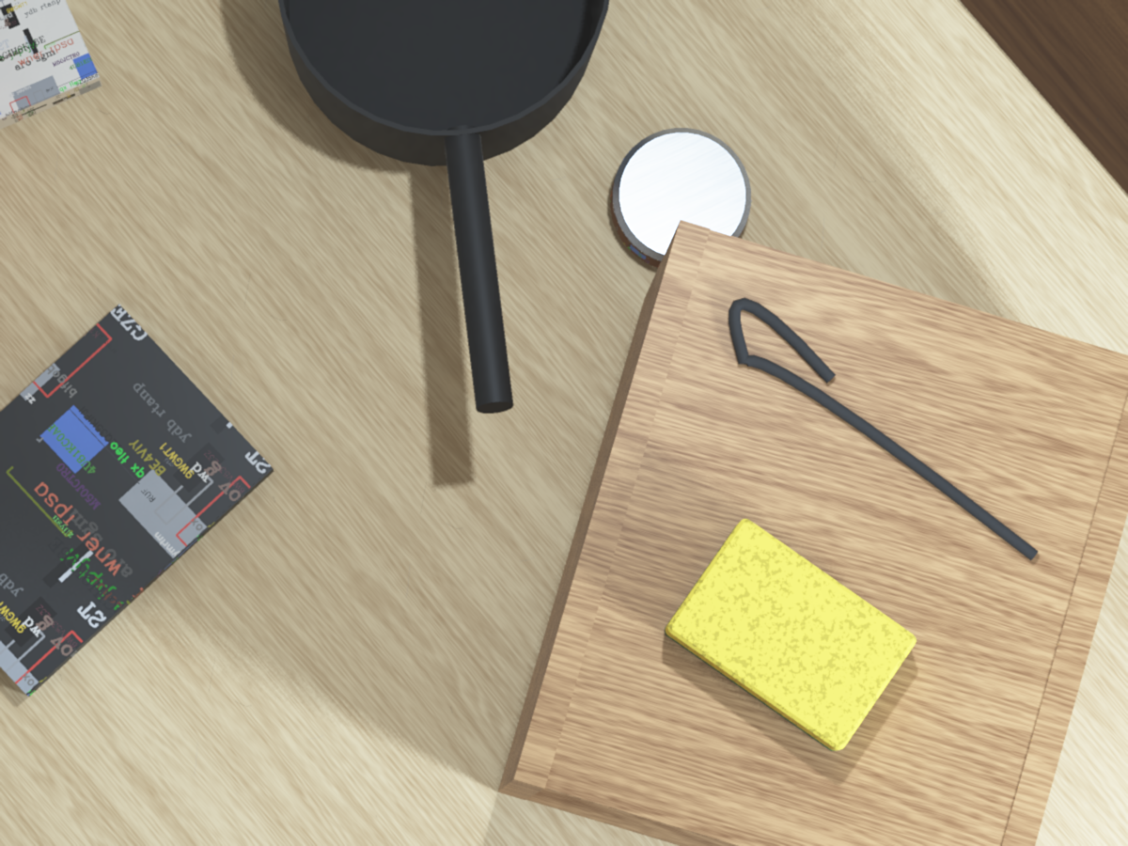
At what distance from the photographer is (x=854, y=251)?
2424 mm

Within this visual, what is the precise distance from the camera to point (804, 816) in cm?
209.5

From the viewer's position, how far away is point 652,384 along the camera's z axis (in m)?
2.118

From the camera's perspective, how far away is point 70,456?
7.772 ft

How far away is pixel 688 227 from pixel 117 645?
483 millimetres

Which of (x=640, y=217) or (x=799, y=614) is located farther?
(x=640, y=217)

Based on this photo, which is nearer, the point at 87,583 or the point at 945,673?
the point at 945,673

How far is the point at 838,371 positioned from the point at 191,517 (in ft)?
1.491

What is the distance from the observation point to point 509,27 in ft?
7.961

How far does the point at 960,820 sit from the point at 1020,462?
0.644 feet

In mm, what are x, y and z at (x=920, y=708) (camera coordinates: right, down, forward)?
(192, 153, 2105)

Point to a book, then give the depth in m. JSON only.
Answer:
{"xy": [104, 490], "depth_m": 2.367}

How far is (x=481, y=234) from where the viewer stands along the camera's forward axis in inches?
90.06

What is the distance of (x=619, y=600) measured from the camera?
210.4 centimetres

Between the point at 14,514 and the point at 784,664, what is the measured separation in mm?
538

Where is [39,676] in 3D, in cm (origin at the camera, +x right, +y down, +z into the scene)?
(-31.5, 15.2, 235.2)

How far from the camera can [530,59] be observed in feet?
7.956
